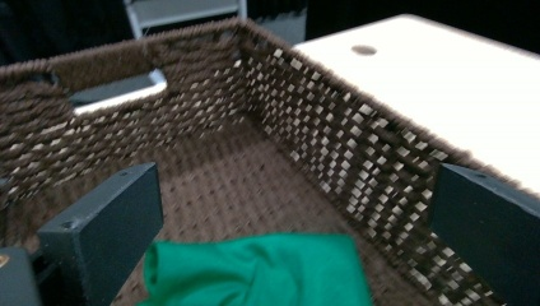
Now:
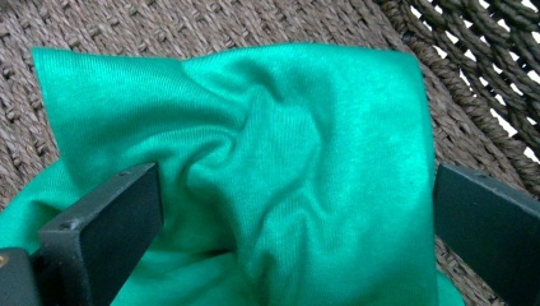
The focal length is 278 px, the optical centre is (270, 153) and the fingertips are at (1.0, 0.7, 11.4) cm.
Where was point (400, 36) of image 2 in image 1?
[346, 222]
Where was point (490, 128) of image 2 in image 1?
[414, 282]
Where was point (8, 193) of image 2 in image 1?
out of view
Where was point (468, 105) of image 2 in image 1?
[396, 266]
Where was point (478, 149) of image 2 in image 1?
[410, 298]
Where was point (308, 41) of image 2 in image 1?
[289, 231]
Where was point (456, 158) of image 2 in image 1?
[396, 305]
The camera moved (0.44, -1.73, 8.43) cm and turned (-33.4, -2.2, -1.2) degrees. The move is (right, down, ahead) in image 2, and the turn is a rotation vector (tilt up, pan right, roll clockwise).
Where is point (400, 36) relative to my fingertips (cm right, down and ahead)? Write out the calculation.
Same point in image 1: (346, 222)
Lens distortion: small
Corrected for the turn = (346, 222) rotated by (33.4, 2.2, 1.2) degrees = (360, 56)
Disparity in x = 360 - 400 = -40 px
Pixels from centre = 360 - 270 = 90 px
Depth = (focal length * move right - pixels from centre * move ahead) / disparity = (278 * 0.44 - 90 * 8.43) / (-40) = (122.32 - 758.7) / (-40) = -636.38 / (-40) = 15.9 cm
Right of the camera ≈ 7.6 cm
Down from the camera ≈ -6.8 cm
From the fingertips = (right, down, depth) - fingertips = (7.6, -6.8, 15.9) - (1.0, 0.7, 11.4) = (6.6, -7.5, 4.5) cm
If I closed now, would that point be between the fingertips? no
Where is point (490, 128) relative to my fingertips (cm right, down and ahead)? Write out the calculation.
Same point in image 1: (414, 282)
Lens distortion: small
Corrected for the turn = (414, 282) rotated by (33.4, 2.2, 1.2) degrees = (414, 115)
Disparity in x = 414 - 490 = -76 px
Pixels from centre = 414 - 270 = 144 px
Depth = (focal length * move right - pixels from centre * move ahead) / disparity = (278 * 0.44 - 144 * 8.43) / (-76) = (122.32 - 1213.92) / (-76) = -1091.6 / (-76) = 14.4 cm
Right of the camera ≈ 11.6 cm
Down from the camera ≈ -1.3 cm
From the fingertips = (right, down, depth) - fingertips = (11.6, -1.3, 14.4) - (1.0, 0.7, 11.4) = (10.6, -2.0, 3.0) cm
If I closed now, would that point be between the fingertips? no
